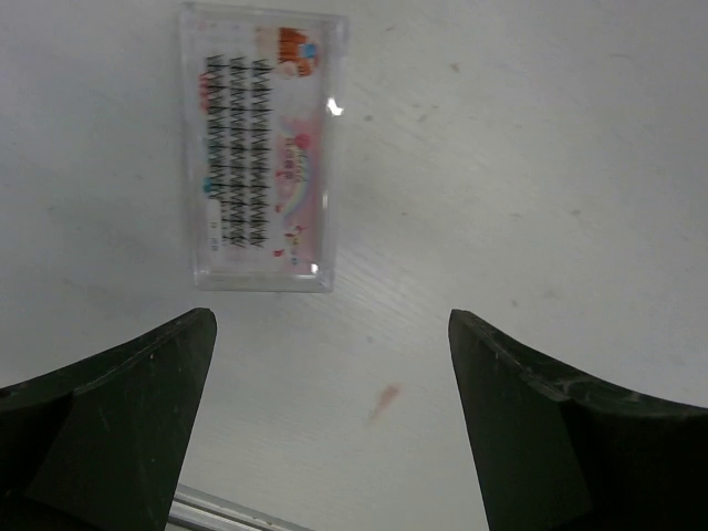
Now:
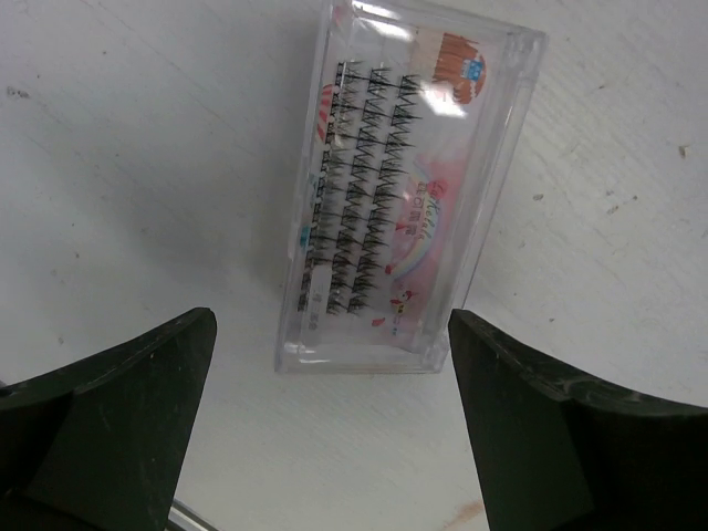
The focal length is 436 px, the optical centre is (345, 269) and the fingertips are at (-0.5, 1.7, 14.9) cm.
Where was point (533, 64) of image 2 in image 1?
[346, 35]
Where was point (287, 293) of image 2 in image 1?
[196, 230]
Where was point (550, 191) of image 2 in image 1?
[375, 113]
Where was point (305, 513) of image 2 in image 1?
[255, 440]
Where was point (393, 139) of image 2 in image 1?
[258, 107]
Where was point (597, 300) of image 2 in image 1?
[431, 190]
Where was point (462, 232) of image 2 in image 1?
[328, 173]
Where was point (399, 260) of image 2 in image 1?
[285, 200]
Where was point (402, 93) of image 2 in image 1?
[257, 73]
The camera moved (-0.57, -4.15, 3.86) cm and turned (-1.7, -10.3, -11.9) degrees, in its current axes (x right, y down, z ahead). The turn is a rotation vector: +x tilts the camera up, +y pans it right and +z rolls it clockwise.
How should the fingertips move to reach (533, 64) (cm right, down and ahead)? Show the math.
Same point in image 1: (346, 35)
Lens distortion: small
Corrected for the turn = (346, 35) rotated by (1.7, 10.3, 11.9) degrees = (478, 25)
Disparity in x = 478 - 533 = -55 px
Pixels from centre = 478 - 345 = 133 px
Depth = (focal length × move right - pixels from centre × move ahead) / disparity = (436 × (-0.57) - 133 × 3.86) / (-55) = (-248.52 - 513.38) / (-55) = -761.9 / (-55) = 13.9 cm
Right of the camera = (x - centre x) × depth / focal length = (533 - 345) × 13.9 / 436 = 6.0 cm
Down from the camera = (y - centre y) × depth / focal length = (64 - 269) × 13.9 / 436 = -6.5 cm
From the fingertips = (right, down, depth) - fingertips = (6.0, -6.5, 13.9) - (-0.5, 1.7, 14.9) = (6.5, -8.2, -1.0) cm
Between the fingers? no
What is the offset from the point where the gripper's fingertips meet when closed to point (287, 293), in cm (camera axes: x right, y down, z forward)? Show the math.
Same point in image 1: (196, 230)
Lens distortion: small
Corrected for the turn = (196, 230) rotated by (1.7, 10.3, 11.9) degrees = (290, 198)
Disparity in y = 198 - 293 = -95 px
Pixels from centre = 198 - 269 = -71 px
Depth = (focal length × move down - pixels from centre × move ahead) / disparity = (436 × (-4.15) - (-71) × 3.86) / (-95) = (-1809.4 - (-274.06)) / (-95) = -1535.34 / (-95) = 16.2 cm
Right of the camera = (x - centre x) × depth / focal length = (287 - 345) × 16.2 / 436 = -2.2 cm
Down from the camera = (y - centre y) × depth / focal length = (293 - 269) × 16.2 / 436 = 0.9 cm
From the fingertips = (right, down, depth) - fingertips = (-2.2, 0.9, 16.2) - (-0.5, 1.7, 14.9) = (-1.7, -0.8, 1.3) cm
Between the fingers? maybe
